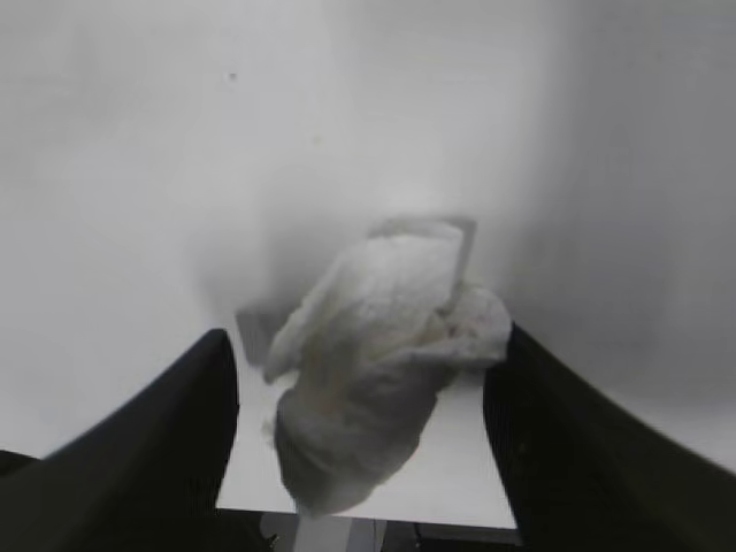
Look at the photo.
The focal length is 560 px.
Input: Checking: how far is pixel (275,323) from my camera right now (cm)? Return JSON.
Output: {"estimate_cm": 12.5}
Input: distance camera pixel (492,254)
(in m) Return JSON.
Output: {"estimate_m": 0.108}
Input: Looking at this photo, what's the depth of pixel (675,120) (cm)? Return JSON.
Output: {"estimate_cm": 8.9}
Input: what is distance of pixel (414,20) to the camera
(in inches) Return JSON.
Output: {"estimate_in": 3.4}
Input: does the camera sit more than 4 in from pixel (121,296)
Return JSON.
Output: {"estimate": true}
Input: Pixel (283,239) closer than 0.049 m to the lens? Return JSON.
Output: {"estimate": false}
